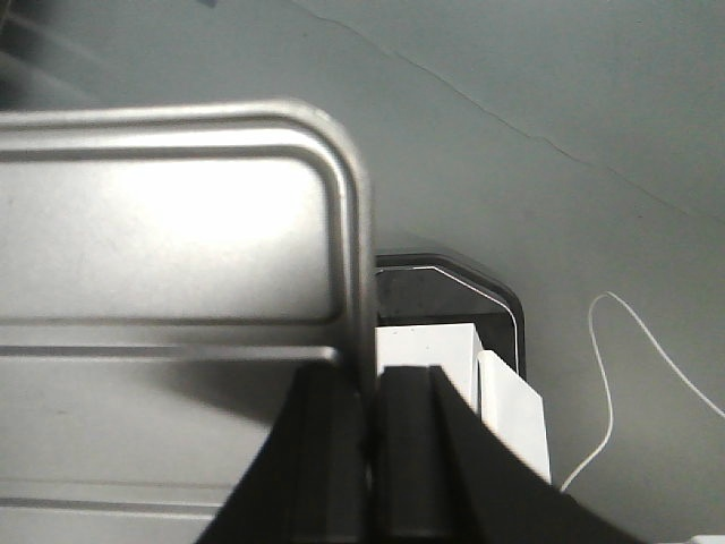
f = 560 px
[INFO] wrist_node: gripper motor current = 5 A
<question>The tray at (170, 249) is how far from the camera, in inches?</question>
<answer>4.7 inches.</answer>
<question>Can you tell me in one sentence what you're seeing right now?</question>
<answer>I'm looking down past a shiny metal object with raised edges, with a dark container holding white blocky items partly hidden behind it and a grey surface around them.</answer>
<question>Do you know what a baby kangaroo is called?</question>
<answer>A baby kangaroo is called a joey.</answer>
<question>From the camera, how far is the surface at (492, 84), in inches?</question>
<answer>35.5 inches.</answer>
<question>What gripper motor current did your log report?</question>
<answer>5 A</answer>
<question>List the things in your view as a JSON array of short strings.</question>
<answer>["shiny metal object with raised edges", "black container with rounded corners", "white blocky items", "thin white cord", "grey surface with a crack-like line", "dark blurry gripper parts"]</answer>
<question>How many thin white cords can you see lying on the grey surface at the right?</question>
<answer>I can see one.</answer>
